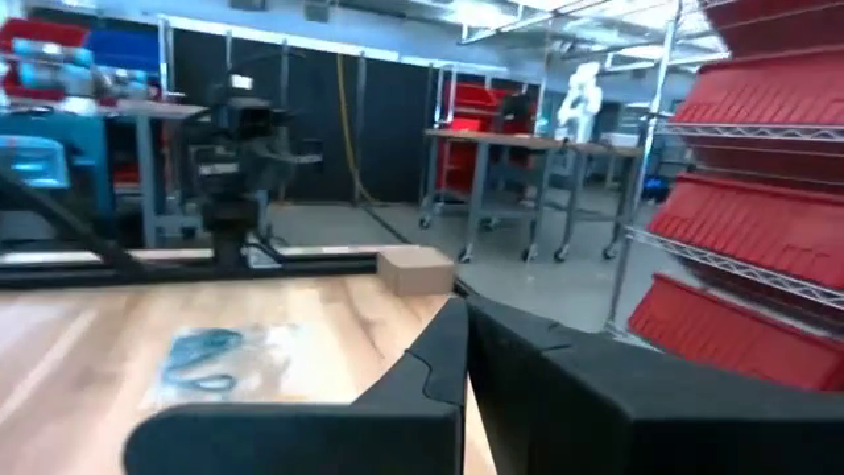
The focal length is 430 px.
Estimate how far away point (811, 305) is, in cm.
101.9
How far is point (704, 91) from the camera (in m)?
1.19
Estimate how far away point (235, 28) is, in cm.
372.6
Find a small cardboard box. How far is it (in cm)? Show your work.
Pixel: (414, 268)
Edges: (379, 273), (452, 268)
Span in pixels = √((452 - 379)² + (273 - 268)²) = 73 px
Real span ≈ 12.2 cm
Depth = focal length · real span / span in pixels = 430 · 12.2 / 73 = 71.9 cm
